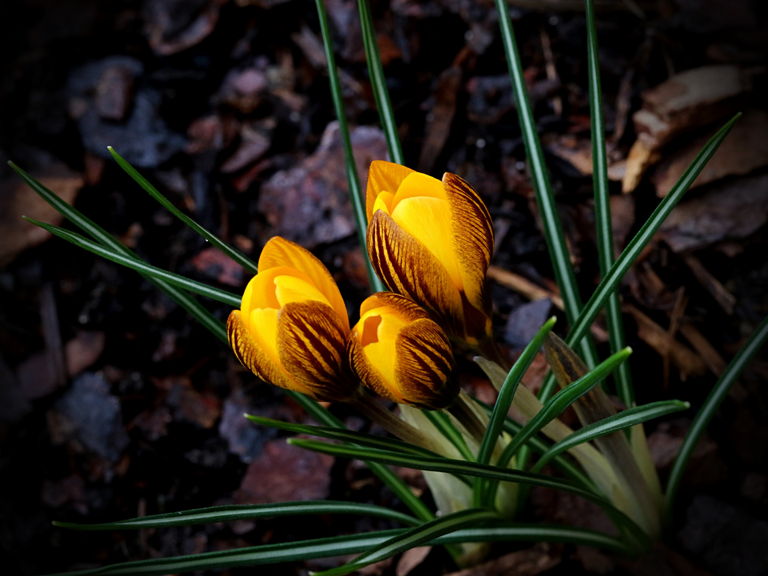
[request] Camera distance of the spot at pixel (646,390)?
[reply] 8.3 inches
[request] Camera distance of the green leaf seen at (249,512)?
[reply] 5.8 inches
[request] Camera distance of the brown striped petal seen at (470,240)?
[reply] 5.1 inches
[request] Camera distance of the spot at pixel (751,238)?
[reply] 8.4 inches
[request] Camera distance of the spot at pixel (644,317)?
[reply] 8.6 inches
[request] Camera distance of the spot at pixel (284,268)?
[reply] 5.1 inches
